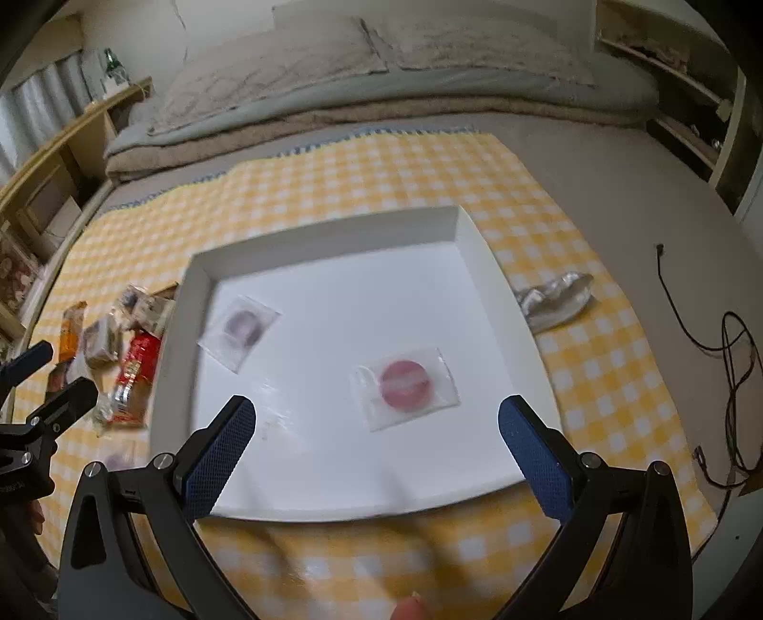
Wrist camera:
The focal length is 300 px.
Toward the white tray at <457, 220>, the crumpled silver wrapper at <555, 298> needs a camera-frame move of 86mm left, 87mm up and 51mm forward.
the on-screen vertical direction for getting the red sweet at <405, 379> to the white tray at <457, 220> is up
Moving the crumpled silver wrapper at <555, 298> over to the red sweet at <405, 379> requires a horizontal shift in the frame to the left.
